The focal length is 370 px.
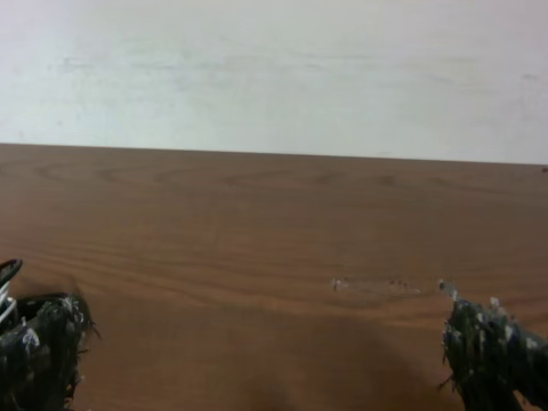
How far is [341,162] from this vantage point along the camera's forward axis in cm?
59.6

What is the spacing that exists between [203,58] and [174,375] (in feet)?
1.494

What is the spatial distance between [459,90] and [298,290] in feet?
1.309

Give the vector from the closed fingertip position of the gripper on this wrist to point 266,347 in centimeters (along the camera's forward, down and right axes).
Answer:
(20.0, 7.9, -0.1)

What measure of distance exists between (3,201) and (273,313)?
0.415 metres

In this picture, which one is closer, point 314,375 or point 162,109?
point 314,375

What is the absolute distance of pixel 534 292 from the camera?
13.86 inches

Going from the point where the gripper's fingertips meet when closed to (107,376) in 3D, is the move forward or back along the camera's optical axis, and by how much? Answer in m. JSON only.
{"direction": "forward", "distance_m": 0.174}

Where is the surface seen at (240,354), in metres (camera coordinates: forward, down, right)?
(0.289, 0.116, -0.027)

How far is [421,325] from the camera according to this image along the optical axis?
317 millimetres

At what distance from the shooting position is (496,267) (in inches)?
15.01

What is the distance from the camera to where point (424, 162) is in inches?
23.44

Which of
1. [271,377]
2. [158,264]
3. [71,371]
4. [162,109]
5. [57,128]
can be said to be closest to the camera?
[71,371]

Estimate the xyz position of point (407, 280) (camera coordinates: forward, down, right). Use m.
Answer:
(0.365, 0.072, 0.128)

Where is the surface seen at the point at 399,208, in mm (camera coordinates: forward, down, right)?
(477, 4, 157)

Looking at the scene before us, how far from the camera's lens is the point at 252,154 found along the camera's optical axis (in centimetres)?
62.3

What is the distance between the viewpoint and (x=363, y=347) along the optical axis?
29.7 centimetres

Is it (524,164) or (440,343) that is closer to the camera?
(440,343)

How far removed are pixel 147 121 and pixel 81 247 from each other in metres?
0.291

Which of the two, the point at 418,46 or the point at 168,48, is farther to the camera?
the point at 168,48

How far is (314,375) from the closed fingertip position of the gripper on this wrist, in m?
0.205

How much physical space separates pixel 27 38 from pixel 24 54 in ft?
0.094

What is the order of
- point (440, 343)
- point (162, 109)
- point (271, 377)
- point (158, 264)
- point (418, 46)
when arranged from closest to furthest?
point (271, 377) < point (440, 343) < point (158, 264) < point (418, 46) < point (162, 109)

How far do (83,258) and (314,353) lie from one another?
259 mm

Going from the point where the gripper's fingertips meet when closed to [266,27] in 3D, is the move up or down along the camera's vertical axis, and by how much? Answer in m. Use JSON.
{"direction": "up", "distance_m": 0.289}

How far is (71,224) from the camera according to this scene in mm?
440

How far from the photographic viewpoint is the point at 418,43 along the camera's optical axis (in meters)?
0.521
